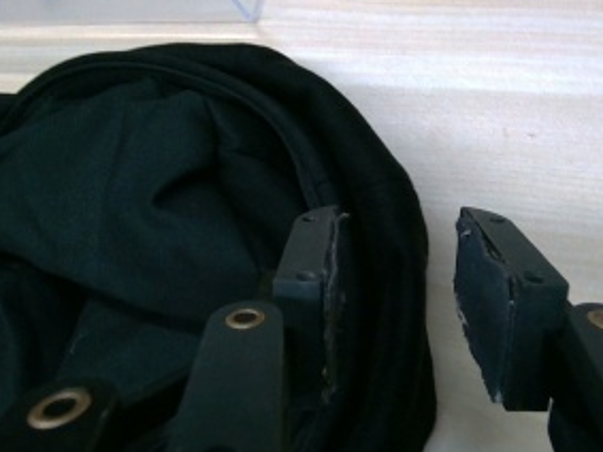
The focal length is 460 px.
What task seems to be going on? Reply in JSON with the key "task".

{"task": "picking up or handling a dark fabric item"}

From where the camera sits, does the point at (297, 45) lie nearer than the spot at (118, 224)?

nope

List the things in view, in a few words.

Dark fabric, gripper jaws, pale wooden surface, clear plastic edge

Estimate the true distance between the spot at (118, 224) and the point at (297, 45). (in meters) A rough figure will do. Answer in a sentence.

From the spot at (118, 224) to the point at (297, 45) it is 0.13 meters.

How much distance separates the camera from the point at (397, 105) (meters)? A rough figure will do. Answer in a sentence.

The point at (397, 105) is at a depth of 0.20 meters.

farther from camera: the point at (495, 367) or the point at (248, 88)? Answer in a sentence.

Of the point at (495, 367) and the point at (248, 88), the more remote from the camera is the point at (248, 88).

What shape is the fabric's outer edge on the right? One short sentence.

It is a rounded, curving edge.

